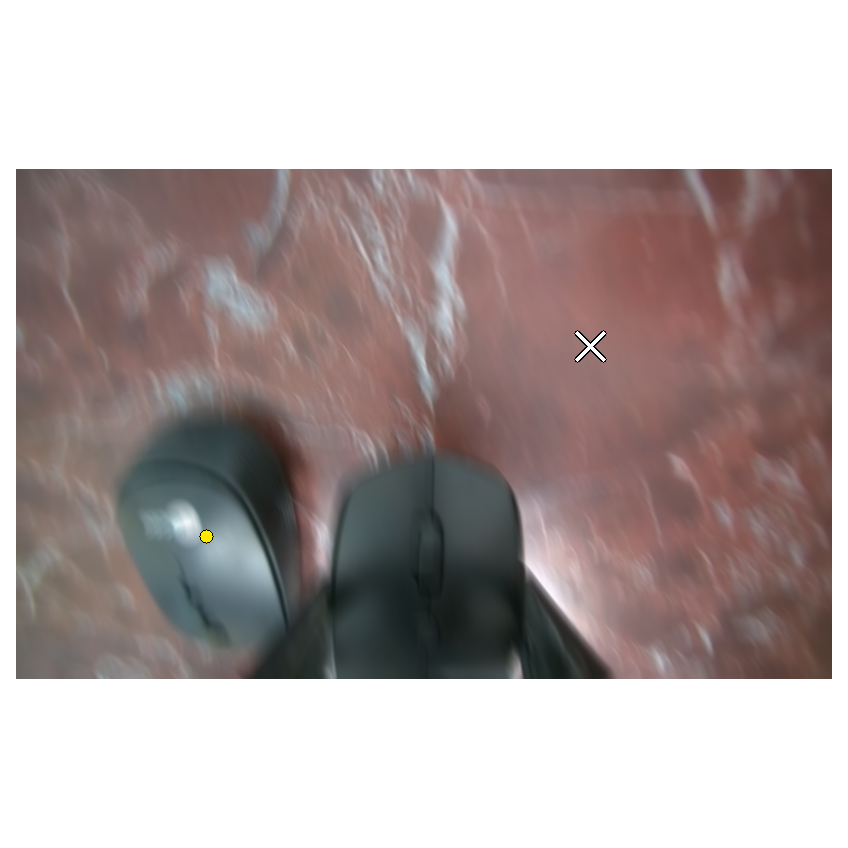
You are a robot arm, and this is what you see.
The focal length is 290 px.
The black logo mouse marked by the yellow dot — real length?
approx. 9.6cm

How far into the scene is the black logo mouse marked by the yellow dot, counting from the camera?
approx. 10.0cm

